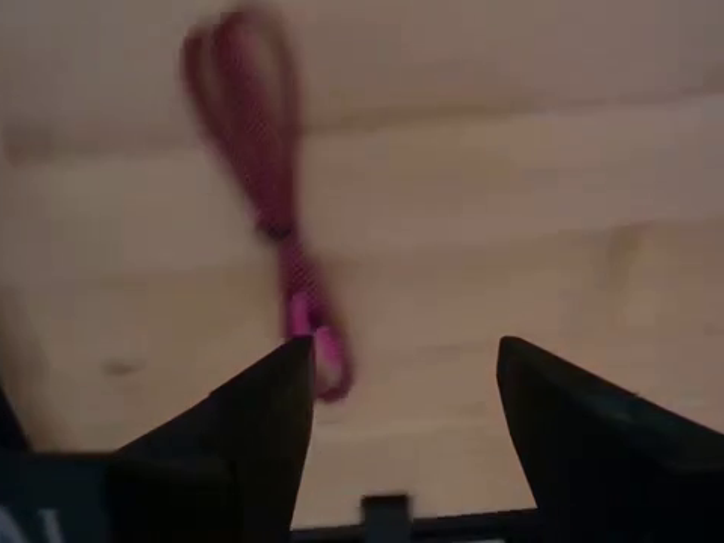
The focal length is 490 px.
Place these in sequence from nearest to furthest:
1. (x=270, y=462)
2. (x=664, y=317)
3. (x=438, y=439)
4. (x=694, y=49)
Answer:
1. (x=270, y=462)
2. (x=694, y=49)
3. (x=664, y=317)
4. (x=438, y=439)

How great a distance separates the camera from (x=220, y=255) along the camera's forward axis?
0.676 ft

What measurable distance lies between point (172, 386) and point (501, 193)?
0.17 metres

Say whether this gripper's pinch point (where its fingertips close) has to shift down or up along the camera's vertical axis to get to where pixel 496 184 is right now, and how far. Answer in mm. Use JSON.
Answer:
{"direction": "up", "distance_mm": 54}

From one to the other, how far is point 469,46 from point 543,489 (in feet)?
0.48

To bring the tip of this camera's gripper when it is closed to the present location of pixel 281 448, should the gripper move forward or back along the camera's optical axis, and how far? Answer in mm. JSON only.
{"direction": "back", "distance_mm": 31}

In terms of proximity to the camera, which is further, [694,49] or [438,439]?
[438,439]

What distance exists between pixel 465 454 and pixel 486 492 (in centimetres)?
2.9

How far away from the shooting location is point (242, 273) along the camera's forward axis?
0.21 m

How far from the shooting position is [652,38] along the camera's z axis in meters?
0.17

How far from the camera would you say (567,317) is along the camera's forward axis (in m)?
0.21

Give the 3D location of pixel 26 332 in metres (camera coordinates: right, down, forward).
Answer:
(-0.153, 0.028, 0.222)

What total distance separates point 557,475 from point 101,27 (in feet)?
0.64

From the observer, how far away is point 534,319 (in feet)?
0.70

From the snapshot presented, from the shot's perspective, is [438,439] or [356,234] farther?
[438,439]

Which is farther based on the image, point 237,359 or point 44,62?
point 237,359

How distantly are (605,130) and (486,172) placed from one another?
0.05 meters

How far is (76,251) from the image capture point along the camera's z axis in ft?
0.68

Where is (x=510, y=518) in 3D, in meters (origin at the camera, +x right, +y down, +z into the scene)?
(0.081, 0.135, 0.262)

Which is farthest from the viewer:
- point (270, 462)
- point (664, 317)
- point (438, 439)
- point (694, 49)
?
point (438, 439)

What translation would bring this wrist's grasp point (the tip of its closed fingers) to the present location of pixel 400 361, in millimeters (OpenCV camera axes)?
(6, 21, 116)

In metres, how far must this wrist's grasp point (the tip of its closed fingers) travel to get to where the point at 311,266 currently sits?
0.10

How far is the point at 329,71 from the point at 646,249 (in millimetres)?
146

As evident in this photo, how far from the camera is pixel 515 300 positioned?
0.21m

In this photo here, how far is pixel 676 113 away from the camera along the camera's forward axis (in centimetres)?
17.9

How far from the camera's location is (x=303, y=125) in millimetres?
184

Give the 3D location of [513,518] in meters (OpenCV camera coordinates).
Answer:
(0.083, 0.134, 0.262)
